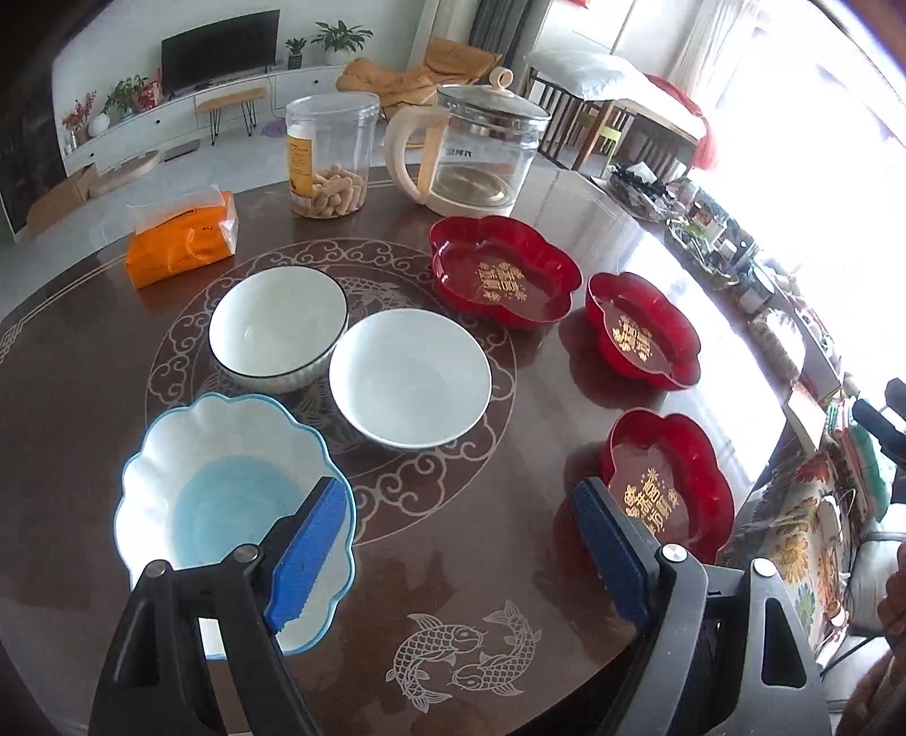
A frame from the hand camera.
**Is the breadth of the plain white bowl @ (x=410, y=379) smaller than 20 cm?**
Yes

